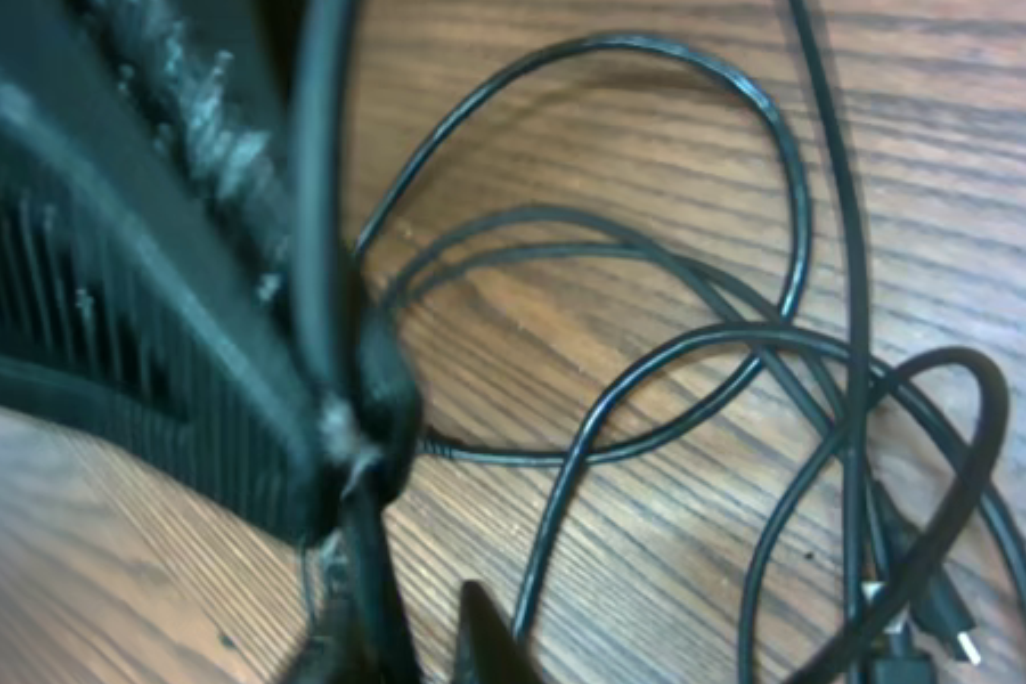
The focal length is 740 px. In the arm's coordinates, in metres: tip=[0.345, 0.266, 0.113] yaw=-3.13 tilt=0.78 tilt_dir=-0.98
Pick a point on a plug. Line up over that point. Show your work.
Plug: pixel (942, 616)
Where the gripper would land: (641, 558)
Gap right in the image: about 0.066 m
Gap up in the image: about -0.010 m
Image right, in the arm's axes = (cos(yaw), sin(yaw)) = (cos(-3.13), sin(-3.13)) = (-1.000, -0.012)
Image up, in the arm's axes = (-sin(yaw), cos(yaw)) = (0.012, -1.000)
Move = gap right * image right + gap up * image up = 0.066 * (-1.000, -0.012) + (-0.010) * (0.012, -1.000) = (-0.066, 0.009) m
New position = tip + move = (0.345, 0.266) + (-0.066, 0.009) = (0.279, 0.275) m
Length of the move = sqrt((-0.066)^2 + 0.009^2) = 0.067 m
Lined up to begin with (within 0.02 m)? 0.067 >= 0.02, so no
